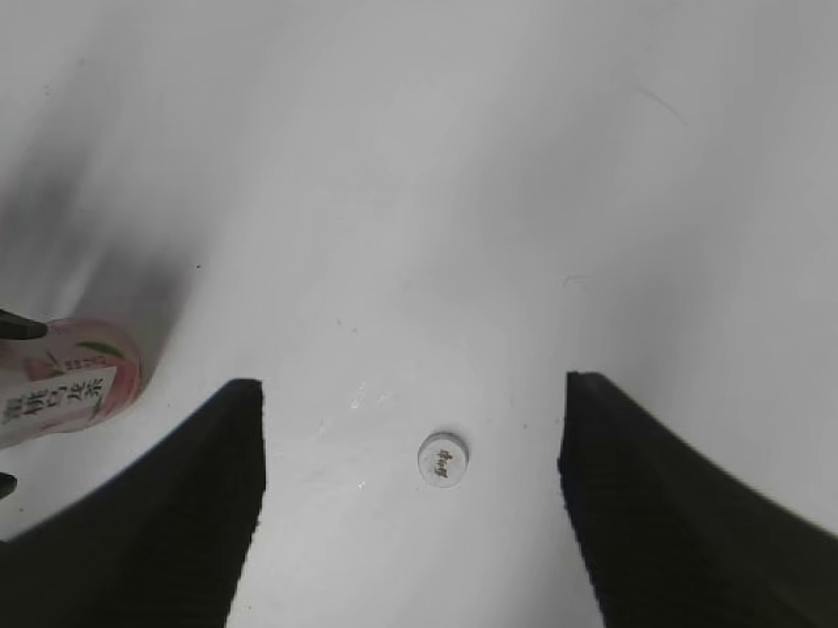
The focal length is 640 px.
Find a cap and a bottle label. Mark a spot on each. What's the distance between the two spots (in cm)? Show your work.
Cap: pixel (444, 458), depth ≈ 38.7 cm
Bottle label: pixel (66, 385), depth ≈ 31.8 cm
Difference across the image ≈ 19.6 cm
Depth difference = 38.7 - 31.8 = 6.9 cm
Straight-line distance = √(difference across the image² + depth difference²) = √(19.6² + 6.9²) = 20.8 cm
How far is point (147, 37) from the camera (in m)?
0.40
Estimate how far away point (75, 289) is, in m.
0.40
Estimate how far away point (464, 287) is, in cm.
39.1
